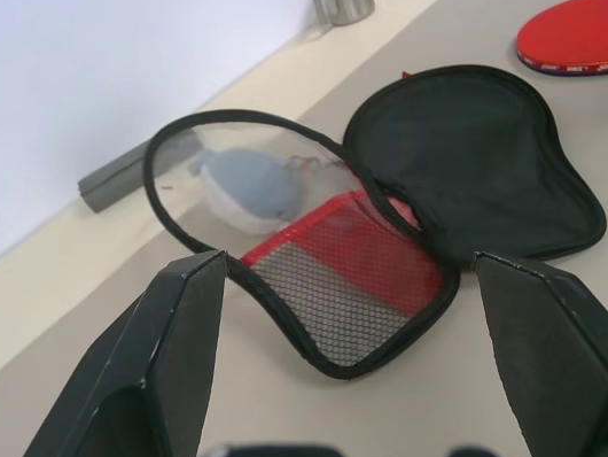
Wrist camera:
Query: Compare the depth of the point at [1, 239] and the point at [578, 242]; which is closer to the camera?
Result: the point at [578, 242]
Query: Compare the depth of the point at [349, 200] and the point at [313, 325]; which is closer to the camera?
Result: the point at [313, 325]
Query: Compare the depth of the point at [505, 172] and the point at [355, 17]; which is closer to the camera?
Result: the point at [505, 172]
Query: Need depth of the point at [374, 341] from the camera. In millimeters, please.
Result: 259 millimeters
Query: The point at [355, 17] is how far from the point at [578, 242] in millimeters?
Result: 538 millimeters
